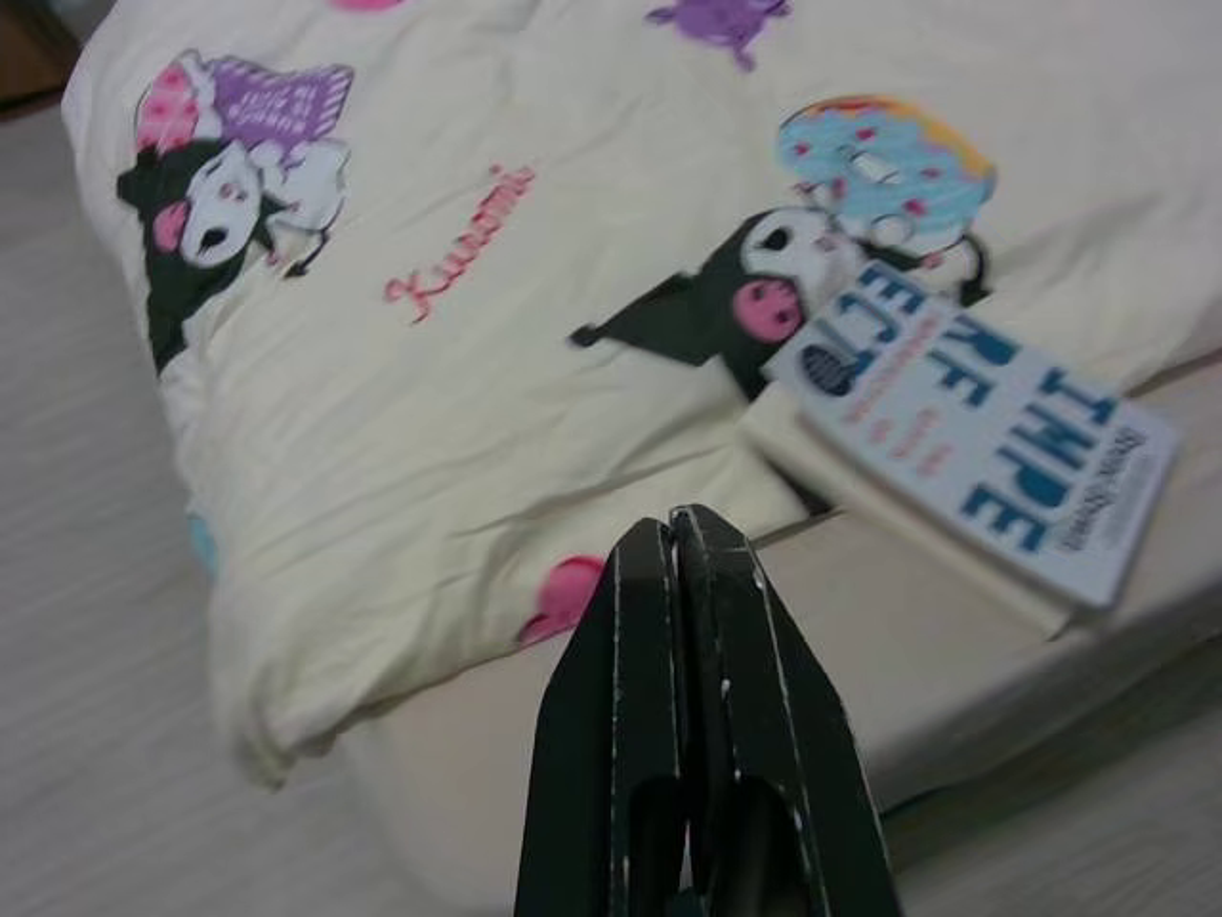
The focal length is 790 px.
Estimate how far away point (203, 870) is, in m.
0.815
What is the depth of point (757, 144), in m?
0.529
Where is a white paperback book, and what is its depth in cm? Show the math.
Position in the image: (1037, 467)
Opposite edges: (799, 332), (1144, 525)
Apparent size = √((1144 − 799)² + (525 − 332)²) = 395 px
Physical size ≈ 19.9 cm
Depth = focal length × physical size / apparent size = 790 × 19.9 / 395 = 39.8 cm
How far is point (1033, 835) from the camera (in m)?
0.789
